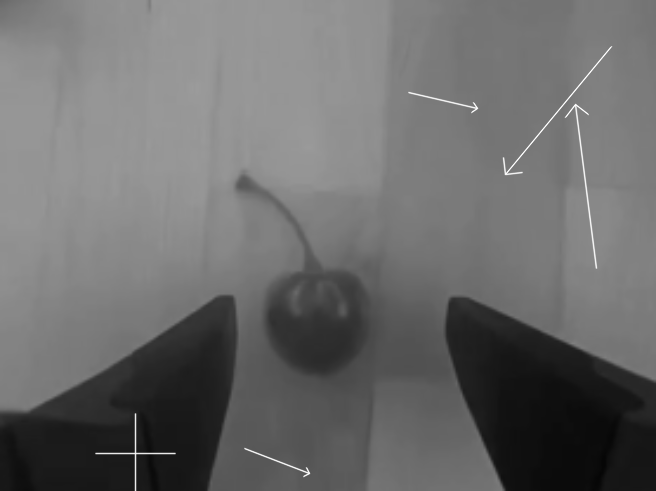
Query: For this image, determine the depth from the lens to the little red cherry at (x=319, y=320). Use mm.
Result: 106
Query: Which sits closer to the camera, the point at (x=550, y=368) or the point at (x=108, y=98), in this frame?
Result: point at (x=550, y=368)
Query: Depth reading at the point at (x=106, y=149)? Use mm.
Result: 125
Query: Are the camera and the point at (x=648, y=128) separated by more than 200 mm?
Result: No.
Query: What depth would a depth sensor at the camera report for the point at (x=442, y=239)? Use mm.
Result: 127
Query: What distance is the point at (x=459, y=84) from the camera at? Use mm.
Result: 129
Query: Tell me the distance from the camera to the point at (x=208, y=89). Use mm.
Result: 127
